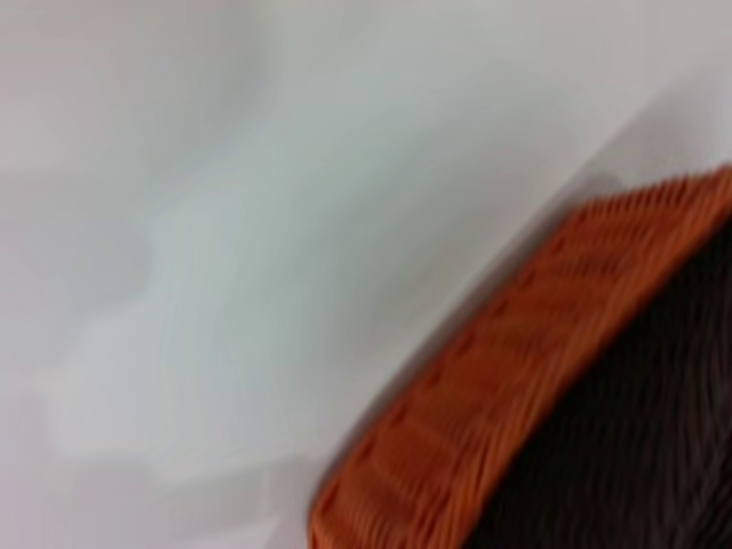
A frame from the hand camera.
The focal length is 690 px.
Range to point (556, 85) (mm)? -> 343mm
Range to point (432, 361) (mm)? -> 343mm
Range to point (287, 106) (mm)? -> 251mm
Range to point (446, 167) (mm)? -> 311mm
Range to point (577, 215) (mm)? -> 357mm
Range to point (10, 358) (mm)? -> 215mm
